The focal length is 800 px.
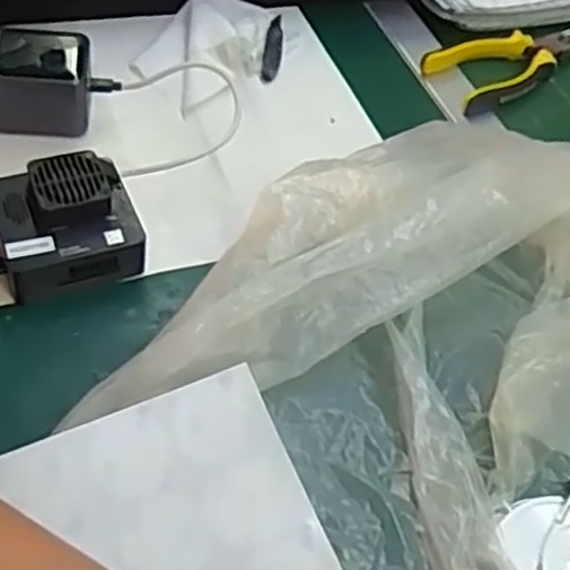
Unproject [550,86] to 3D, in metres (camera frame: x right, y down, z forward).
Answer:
(0.223, -0.167, 0.665)

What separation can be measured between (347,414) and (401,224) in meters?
0.112

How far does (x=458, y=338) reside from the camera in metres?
0.480

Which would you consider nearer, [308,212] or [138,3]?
[308,212]

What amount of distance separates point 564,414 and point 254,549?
18.7 centimetres

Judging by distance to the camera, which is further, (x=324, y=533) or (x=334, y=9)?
(x=334, y=9)

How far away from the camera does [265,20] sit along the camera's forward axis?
2.084 feet

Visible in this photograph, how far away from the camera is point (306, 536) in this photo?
1.286ft

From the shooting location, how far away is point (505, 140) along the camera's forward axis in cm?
51.7

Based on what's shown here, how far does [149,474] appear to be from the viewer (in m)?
0.395

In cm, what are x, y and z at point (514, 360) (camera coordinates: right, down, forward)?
(12.6, 4.1, 44.1)

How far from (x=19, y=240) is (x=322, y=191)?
6.77 inches

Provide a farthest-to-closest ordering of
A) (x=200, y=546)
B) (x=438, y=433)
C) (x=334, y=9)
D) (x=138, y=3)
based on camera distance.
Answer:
(x=334, y=9) > (x=138, y=3) > (x=438, y=433) > (x=200, y=546)

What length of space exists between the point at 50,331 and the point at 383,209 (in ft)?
0.659

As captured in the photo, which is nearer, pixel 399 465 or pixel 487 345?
pixel 399 465

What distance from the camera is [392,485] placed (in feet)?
1.373

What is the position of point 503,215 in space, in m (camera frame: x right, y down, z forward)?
(0.129, -0.041, 0.471)

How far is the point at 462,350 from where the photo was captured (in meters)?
0.476

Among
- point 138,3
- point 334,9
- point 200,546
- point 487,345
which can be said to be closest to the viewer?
point 200,546

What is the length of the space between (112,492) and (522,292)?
281 millimetres

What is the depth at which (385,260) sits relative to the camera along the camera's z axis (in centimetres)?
44.8

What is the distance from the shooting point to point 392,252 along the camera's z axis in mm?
449

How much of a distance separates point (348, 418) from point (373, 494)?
43 millimetres
